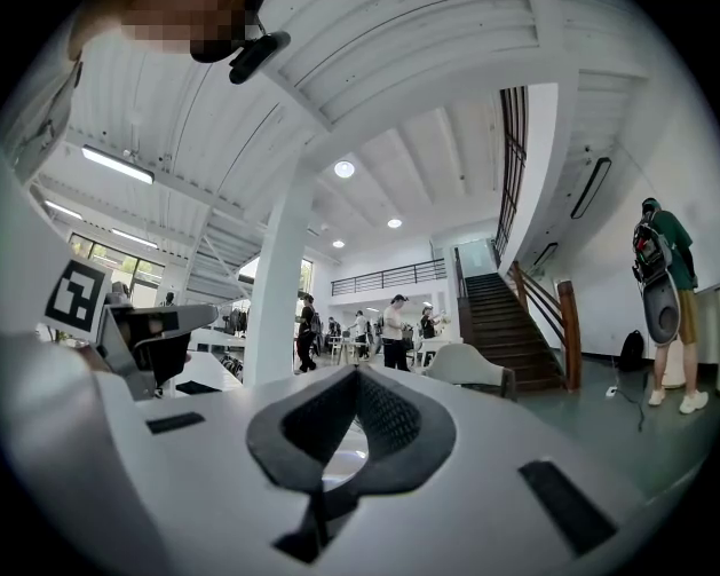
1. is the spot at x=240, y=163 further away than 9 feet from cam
no
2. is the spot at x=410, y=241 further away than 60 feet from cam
no
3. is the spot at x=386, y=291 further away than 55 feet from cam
no
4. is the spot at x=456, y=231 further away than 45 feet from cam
no
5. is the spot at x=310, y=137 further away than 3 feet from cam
yes
